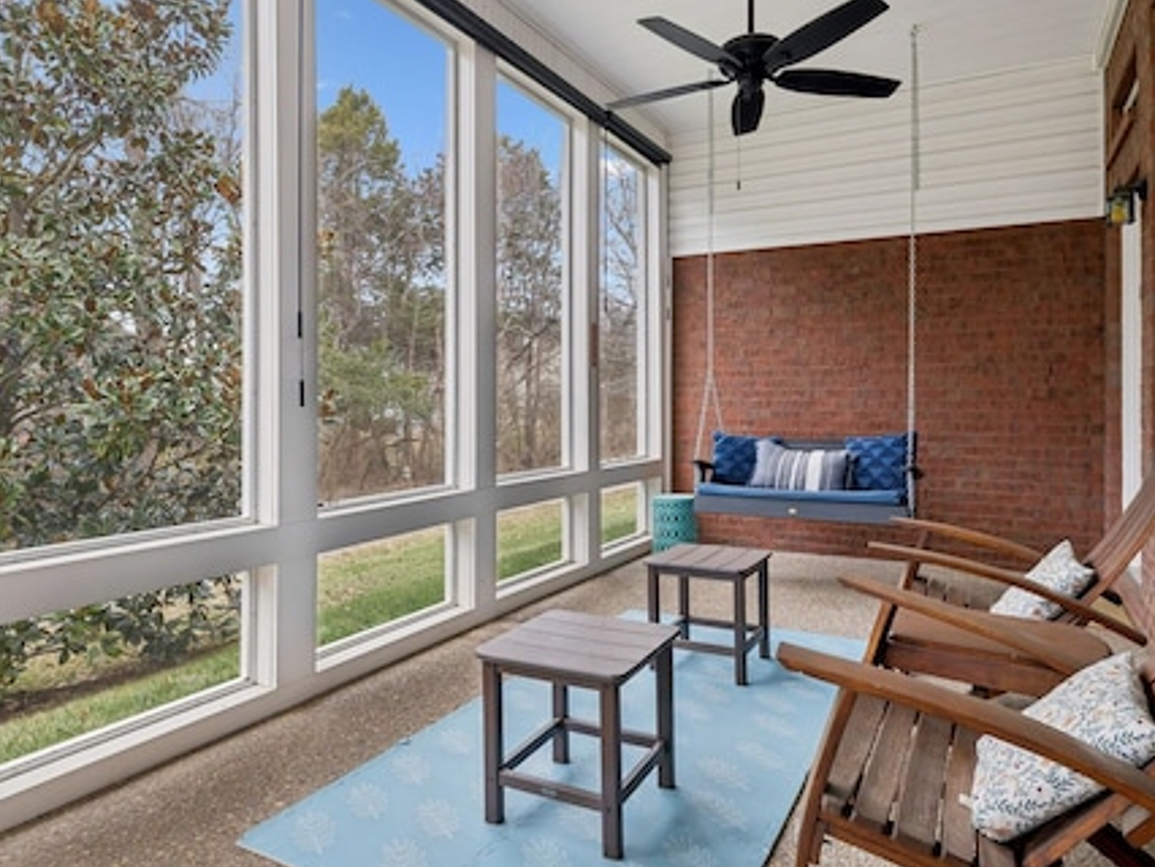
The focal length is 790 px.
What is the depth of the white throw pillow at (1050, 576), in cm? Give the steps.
Endpoints: (990, 613), (1070, 541)
Actual size ≈ 38.3 cm
Size in pixels = √((1070 - 990)² + (613 - 541)²) = 108 px
Distance = focal length · actual size / size in pixels = 790 · 38.3 / 108 = 280.2 cm
